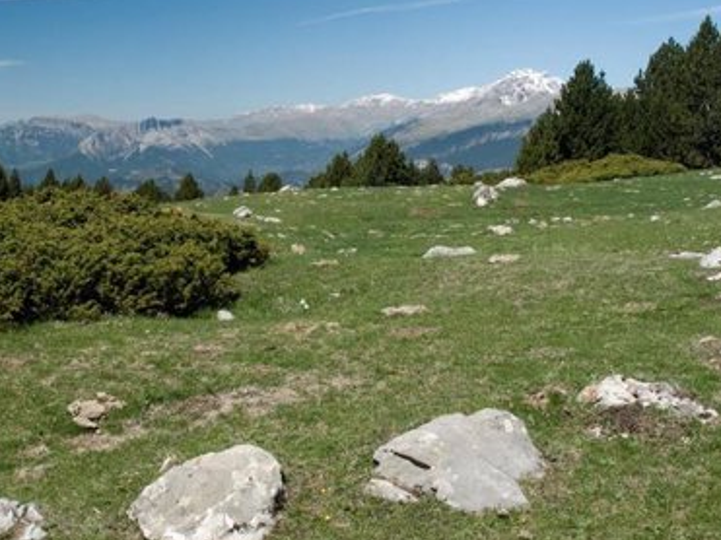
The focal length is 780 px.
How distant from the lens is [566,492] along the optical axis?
13.2m

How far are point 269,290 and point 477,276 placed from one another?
7437 millimetres

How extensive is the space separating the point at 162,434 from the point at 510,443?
282 inches

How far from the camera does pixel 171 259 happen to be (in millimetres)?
25104

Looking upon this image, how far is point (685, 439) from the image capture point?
14.8 m

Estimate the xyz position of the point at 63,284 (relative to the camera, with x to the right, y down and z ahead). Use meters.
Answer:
(-9.24, 0.47, 23.37)

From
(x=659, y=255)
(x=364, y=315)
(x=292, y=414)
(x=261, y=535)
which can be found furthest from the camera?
(x=659, y=255)

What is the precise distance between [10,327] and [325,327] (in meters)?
9.49

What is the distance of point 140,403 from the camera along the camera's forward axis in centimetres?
1766

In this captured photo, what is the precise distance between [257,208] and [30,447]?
36518 mm

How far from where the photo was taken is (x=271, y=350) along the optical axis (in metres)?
20.9

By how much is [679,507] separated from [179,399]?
10.6m

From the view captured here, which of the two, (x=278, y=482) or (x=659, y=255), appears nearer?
(x=278, y=482)

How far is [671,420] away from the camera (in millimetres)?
15407

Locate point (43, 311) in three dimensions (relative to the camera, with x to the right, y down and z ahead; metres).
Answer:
(-9.84, 1.31, 23.32)

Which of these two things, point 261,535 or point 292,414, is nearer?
point 261,535

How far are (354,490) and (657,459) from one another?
5277 millimetres

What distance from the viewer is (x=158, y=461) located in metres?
14.9

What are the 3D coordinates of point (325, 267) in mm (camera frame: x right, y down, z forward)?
(-1465, -116, 31493)

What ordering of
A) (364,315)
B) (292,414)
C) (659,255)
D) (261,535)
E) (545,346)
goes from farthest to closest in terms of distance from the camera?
(659,255) → (364,315) → (545,346) → (292,414) → (261,535)

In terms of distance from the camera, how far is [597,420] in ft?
51.3

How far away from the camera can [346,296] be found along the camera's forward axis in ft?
90.4
